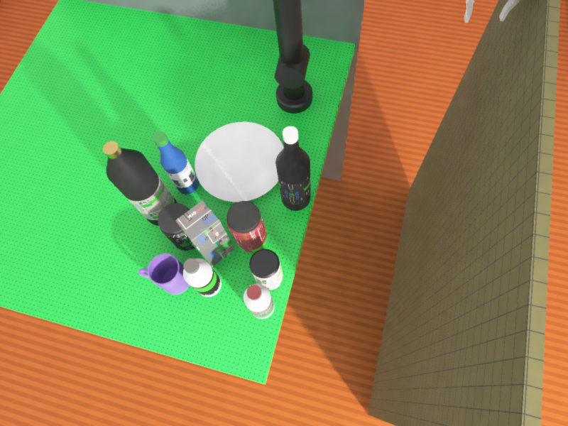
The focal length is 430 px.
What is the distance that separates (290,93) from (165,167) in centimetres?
39.7

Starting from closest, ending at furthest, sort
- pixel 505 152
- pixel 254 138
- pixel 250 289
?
1. pixel 505 152
2. pixel 250 289
3. pixel 254 138

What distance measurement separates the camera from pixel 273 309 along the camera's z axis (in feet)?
3.29

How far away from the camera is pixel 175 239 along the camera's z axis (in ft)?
3.27

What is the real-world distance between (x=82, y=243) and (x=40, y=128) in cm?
40.1

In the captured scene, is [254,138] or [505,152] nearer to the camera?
[505,152]

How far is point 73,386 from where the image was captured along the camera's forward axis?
72.46 inches

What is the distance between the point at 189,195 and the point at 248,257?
0.777 ft

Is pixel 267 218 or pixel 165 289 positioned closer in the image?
pixel 165 289

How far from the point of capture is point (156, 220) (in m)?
1.07

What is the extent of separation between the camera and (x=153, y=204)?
3.275ft

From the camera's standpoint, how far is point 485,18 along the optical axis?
247.9cm

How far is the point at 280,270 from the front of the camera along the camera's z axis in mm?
949

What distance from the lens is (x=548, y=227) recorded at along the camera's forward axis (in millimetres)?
563

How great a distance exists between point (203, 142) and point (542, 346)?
3.026 ft

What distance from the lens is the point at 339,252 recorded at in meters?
2.00

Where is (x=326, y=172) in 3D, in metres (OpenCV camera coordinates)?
(0.205, -0.198, 2.091)

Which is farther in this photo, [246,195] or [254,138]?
[254,138]

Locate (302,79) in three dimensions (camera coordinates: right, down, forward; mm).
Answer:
(47, -337, 1083)

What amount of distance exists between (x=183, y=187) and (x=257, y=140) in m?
0.24

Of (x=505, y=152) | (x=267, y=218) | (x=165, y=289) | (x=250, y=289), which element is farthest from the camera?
(x=267, y=218)

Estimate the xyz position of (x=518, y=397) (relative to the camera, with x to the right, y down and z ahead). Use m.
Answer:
(0.272, 0.214, 0.499)

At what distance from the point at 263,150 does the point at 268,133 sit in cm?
5.0
